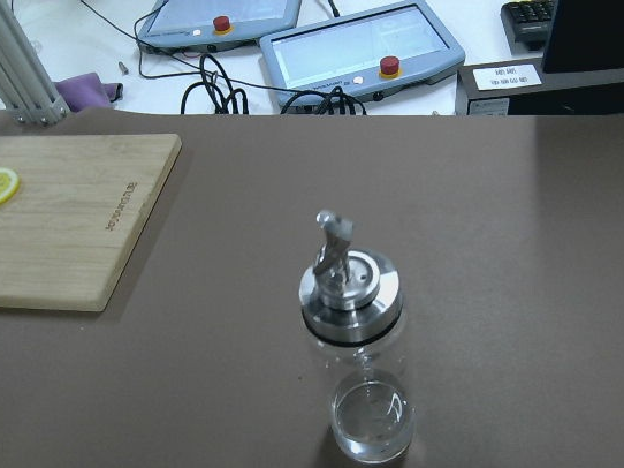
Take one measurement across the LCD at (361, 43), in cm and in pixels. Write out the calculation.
Actual span ≈ 26.1 cm
Endpoints: (279, 65), (432, 26)
Apparent span = √((432 − 279)² + (65 − 26)²) = 158 px
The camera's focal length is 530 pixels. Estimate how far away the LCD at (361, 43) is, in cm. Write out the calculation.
Depth = focal length × actual span / apparent span = 530 × 26.1 / 158 = 87.6 cm
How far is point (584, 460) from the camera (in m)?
0.360
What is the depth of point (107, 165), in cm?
59.5
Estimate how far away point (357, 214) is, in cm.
52.7
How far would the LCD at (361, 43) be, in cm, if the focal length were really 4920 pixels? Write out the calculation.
Depth = focal length × actual span / apparent span = 4920 × 26.1 / 158 = 812.7 cm
